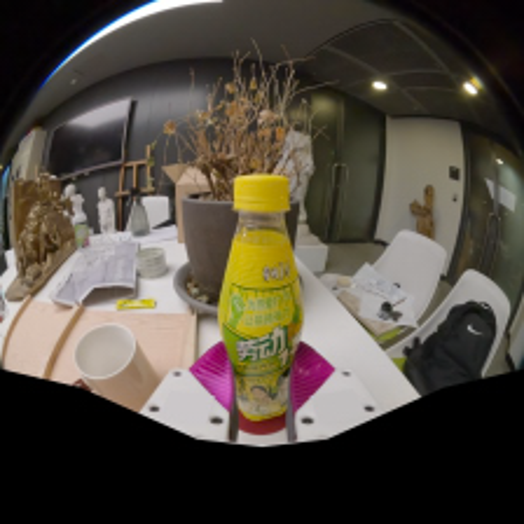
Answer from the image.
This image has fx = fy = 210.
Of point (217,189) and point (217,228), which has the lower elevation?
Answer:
point (217,228)
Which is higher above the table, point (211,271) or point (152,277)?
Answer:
point (211,271)
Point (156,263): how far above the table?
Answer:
3.6 centimetres
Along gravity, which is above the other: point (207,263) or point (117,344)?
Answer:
point (207,263)
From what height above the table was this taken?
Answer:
24.0 centimetres
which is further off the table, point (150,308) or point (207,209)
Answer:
point (207,209)
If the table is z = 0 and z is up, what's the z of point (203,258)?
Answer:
10.5 centimetres
